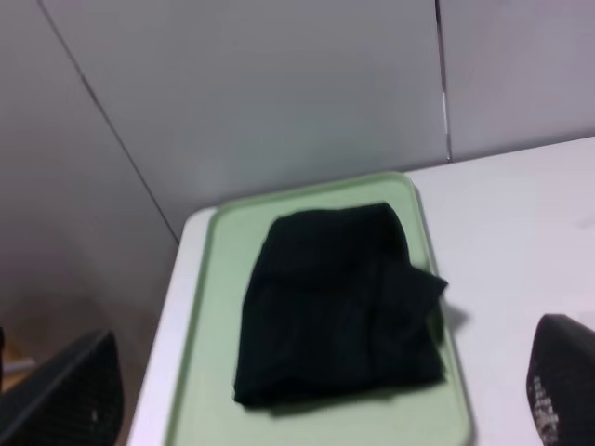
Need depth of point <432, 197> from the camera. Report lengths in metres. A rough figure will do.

0.67 metres.

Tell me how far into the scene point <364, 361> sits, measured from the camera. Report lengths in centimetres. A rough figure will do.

47 centimetres.

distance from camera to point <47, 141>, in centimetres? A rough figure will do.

72 centimetres.

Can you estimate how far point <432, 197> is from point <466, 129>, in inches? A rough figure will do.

4 inches.

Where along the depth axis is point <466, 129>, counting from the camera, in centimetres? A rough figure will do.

69 centimetres.

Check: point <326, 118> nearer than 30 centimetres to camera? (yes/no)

No.

